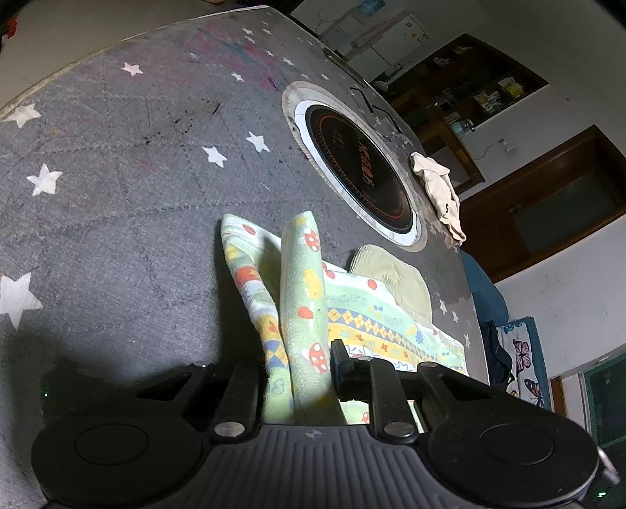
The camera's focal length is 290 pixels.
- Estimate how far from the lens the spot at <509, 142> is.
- The spot at <509, 142> has a depth from the camera of 2.075 meters.
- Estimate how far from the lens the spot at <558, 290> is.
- The spot at <558, 290> has a depth from the camera of 1.429 meters.
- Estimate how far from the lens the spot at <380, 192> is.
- The spot at <380, 192> has a depth from the camera of 0.407 meters.
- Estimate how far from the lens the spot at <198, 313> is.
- The spot at <198, 313> has a depth from the camera of 0.143 meters.
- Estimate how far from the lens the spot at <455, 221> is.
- The spot at <455, 221> has a depth from the camera of 0.610 meters.
